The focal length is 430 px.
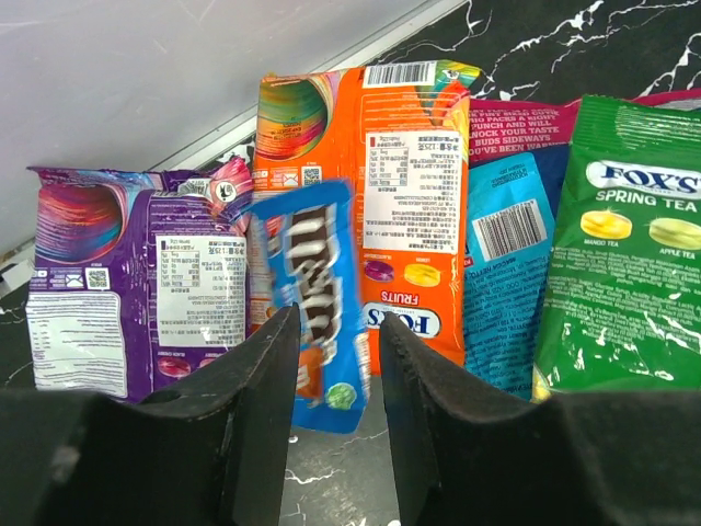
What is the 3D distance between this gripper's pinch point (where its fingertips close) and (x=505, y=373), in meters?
0.09

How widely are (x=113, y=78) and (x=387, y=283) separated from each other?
0.17m

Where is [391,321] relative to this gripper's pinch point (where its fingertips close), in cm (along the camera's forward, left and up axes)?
(-1.8, -1.7, 0.2)

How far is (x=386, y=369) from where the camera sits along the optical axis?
12.5 cm

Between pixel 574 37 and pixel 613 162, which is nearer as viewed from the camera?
pixel 613 162

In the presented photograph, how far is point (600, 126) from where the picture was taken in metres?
0.18

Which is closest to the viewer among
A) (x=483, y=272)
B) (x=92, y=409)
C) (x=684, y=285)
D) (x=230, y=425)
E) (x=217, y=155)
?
(x=92, y=409)

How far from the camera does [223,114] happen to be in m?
0.29

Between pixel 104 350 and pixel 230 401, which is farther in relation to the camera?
pixel 104 350

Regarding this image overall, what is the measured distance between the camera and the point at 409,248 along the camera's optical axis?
0.704 feet

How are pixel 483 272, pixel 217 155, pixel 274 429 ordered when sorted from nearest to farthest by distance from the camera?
pixel 274 429 → pixel 483 272 → pixel 217 155

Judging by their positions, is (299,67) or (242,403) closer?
(242,403)

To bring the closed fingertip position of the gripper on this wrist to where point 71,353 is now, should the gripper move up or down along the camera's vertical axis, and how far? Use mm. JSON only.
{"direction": "down", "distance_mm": 29}

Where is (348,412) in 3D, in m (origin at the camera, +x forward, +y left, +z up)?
(0.199, -0.003, -0.068)

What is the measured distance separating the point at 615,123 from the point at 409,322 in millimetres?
125

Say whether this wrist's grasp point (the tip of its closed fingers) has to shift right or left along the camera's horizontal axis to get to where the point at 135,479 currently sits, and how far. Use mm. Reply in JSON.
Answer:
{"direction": "left", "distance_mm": 19}

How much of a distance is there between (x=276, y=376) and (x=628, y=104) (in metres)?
0.17

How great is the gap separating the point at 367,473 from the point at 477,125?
0.21 meters

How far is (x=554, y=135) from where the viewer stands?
0.740 ft

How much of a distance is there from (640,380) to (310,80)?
0.669 ft

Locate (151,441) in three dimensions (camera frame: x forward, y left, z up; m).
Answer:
(0.045, 0.020, -0.019)

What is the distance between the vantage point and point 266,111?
0.24 metres

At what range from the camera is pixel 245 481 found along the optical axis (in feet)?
0.24

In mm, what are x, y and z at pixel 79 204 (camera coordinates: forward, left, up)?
(230, 142, 33)

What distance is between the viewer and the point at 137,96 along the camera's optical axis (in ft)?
0.76

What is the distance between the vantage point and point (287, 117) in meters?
0.24

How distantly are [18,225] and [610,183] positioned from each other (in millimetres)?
331
